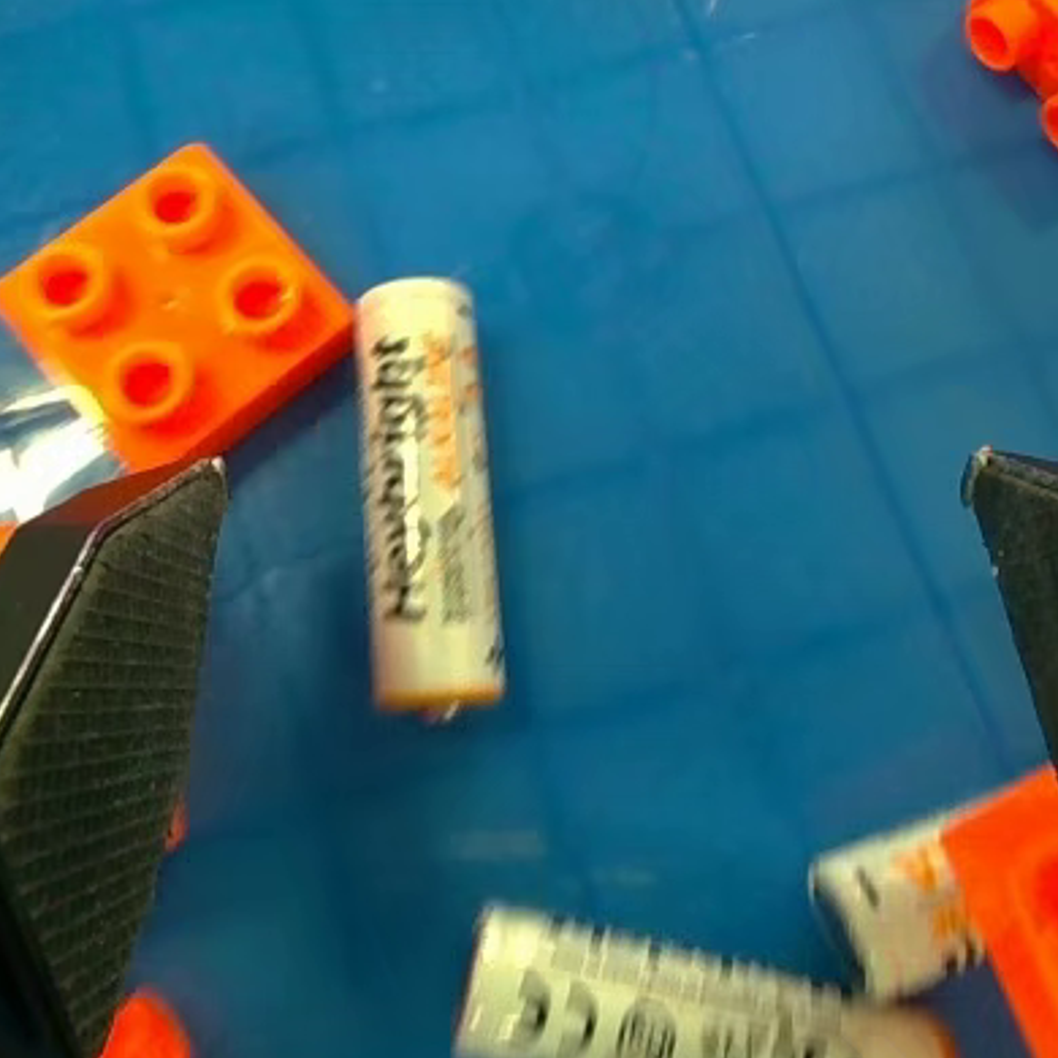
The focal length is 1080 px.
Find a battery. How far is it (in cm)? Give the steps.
Pixel: (424, 416)
Edge pixels: (414, 279), (442, 718)
Span in the image = sqrt((442 - 414)^2 + (718 - 279)^2) = 440 px
True span: about 5.0 cm
Distance = focal length * true span / span in the image = 1080 * 5.0 / 440 = 12.3 cm
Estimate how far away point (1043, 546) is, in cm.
9.1
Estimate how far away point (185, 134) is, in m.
0.14
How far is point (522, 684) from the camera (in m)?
0.12
